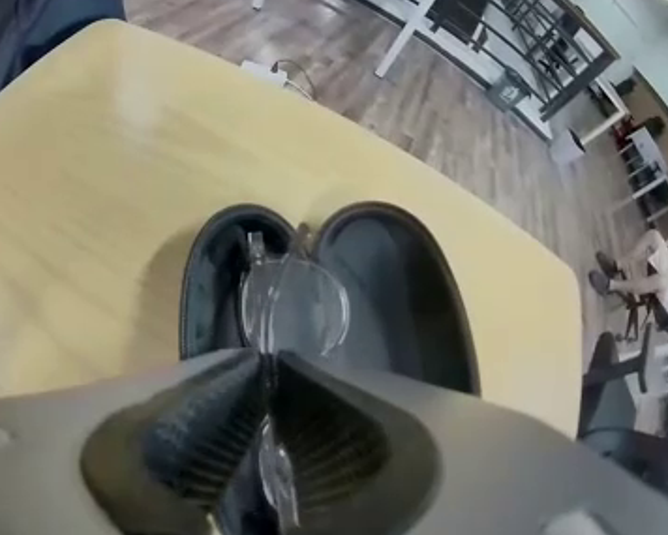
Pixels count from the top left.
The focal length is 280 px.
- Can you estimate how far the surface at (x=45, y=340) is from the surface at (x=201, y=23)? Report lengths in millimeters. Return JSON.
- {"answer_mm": 1768}
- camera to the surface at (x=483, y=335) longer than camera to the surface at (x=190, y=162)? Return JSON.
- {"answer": true}
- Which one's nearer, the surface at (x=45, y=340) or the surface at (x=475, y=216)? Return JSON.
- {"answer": "surface at (x=45, y=340)"}
